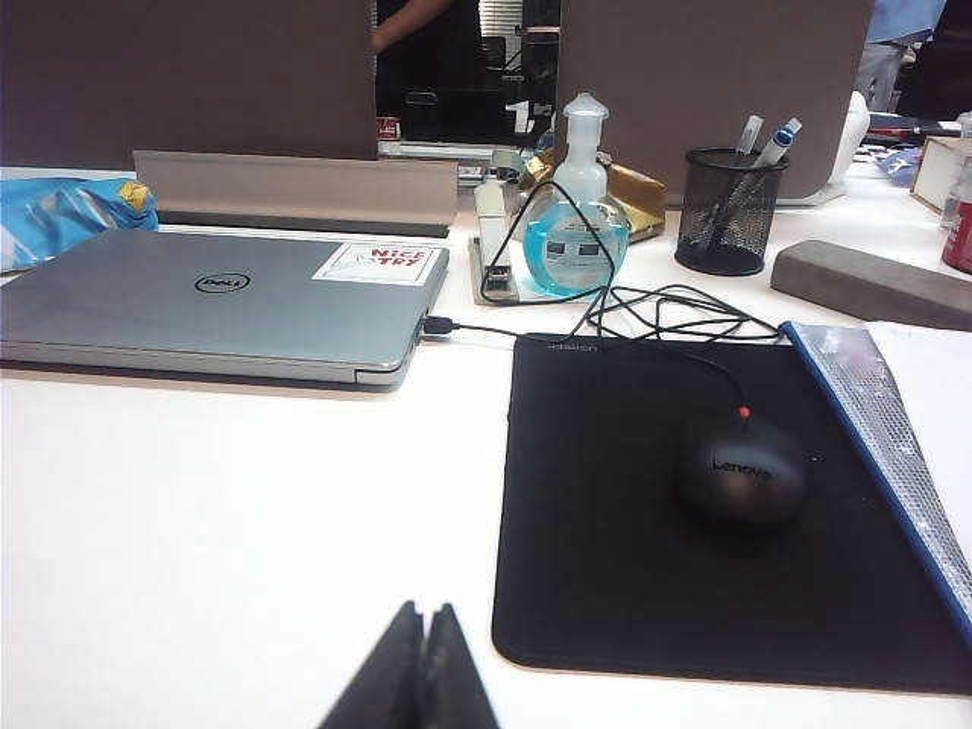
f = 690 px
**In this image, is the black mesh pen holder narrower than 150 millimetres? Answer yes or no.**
yes

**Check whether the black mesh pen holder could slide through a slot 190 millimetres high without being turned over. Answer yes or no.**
yes

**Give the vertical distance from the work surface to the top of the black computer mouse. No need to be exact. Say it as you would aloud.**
thirty-two millimetres

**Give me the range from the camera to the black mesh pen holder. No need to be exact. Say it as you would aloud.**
six hundred twenty-four millimetres

